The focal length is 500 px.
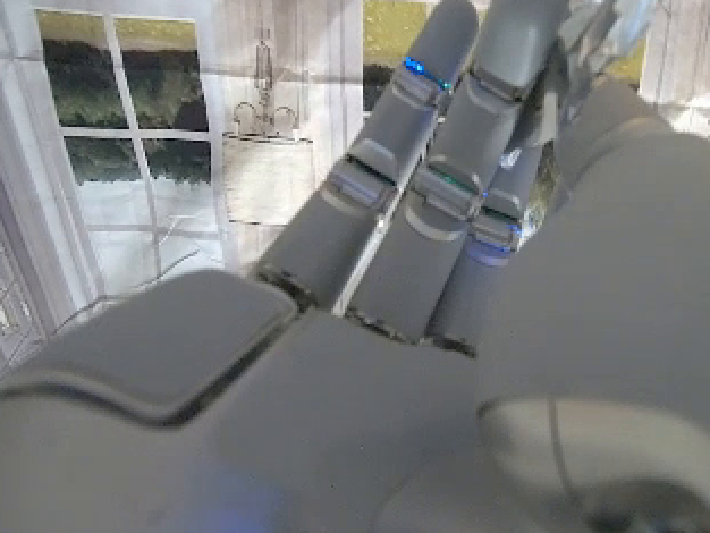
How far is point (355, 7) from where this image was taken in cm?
57.9

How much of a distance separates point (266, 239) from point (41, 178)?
10.48 inches

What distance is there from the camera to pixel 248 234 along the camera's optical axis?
72.6 centimetres

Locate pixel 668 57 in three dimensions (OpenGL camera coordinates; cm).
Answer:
(37.7, 23.5, -53.0)

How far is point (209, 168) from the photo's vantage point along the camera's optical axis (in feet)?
2.287

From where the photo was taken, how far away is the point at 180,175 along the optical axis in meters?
0.712

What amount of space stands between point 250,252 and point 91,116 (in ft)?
0.751

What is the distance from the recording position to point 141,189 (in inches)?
28.74

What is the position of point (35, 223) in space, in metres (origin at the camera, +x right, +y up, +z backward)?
(-0.387, 0.055, -0.761)

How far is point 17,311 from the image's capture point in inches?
32.76

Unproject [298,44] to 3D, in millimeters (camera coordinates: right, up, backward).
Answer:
(-61, 240, -607)

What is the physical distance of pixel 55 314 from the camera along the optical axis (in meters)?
0.836

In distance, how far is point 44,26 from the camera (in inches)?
25.14

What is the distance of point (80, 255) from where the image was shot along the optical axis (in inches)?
30.95
